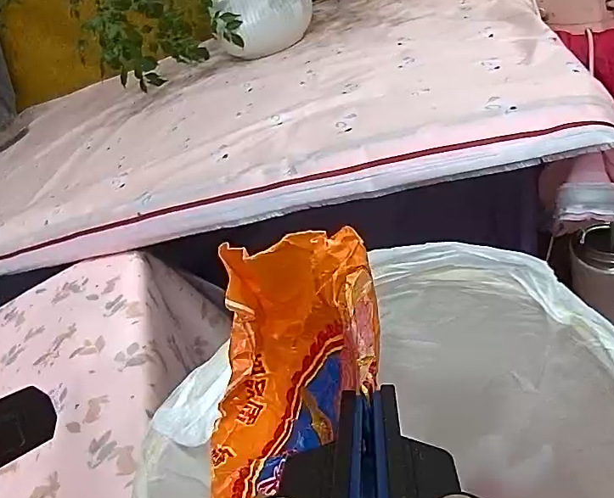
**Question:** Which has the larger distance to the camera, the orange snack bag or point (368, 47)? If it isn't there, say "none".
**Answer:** point (368, 47)

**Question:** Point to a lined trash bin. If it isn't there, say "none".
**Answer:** (536, 351)

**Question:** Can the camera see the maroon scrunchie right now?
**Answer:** no

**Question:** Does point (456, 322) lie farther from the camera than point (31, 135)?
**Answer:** no

